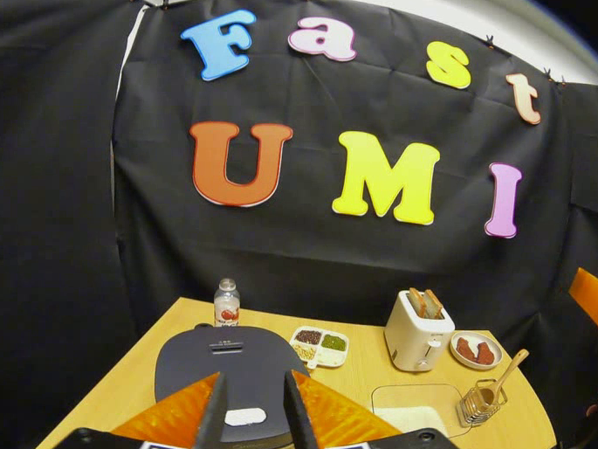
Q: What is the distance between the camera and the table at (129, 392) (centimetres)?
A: Approximately 36.3 centimetres.
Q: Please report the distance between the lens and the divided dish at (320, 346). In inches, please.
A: Somewhere near 24.6 inches.
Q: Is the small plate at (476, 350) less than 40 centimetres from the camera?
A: No.
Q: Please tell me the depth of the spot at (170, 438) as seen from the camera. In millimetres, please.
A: Somewhere near 60 millimetres.
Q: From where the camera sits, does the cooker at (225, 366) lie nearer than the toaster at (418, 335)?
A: Yes.
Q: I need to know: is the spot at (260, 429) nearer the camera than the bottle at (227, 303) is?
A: Yes.
